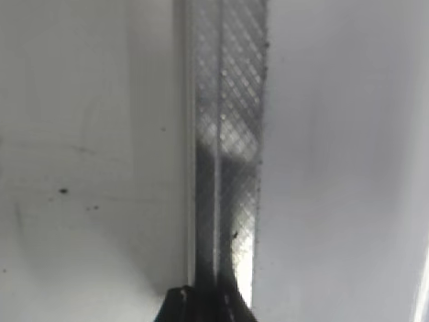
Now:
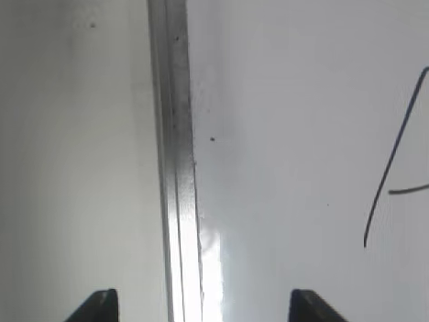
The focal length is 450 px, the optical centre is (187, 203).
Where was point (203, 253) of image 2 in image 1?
out of view
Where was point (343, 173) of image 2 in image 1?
out of view
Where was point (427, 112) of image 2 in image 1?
out of view
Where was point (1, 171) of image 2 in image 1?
out of view
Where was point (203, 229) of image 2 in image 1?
out of view
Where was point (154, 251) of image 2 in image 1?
out of view
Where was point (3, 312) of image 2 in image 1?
out of view
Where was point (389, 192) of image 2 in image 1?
out of view
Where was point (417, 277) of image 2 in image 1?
out of view
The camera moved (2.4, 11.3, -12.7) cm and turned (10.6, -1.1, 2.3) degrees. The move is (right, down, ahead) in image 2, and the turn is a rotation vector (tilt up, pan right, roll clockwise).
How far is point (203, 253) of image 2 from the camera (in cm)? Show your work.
In image 1: out of view, so can't triangulate
Depth ~ 26.3 cm
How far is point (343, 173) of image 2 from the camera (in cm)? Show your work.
In image 1: out of view, so can't triangulate
Depth ~ 26.5 cm
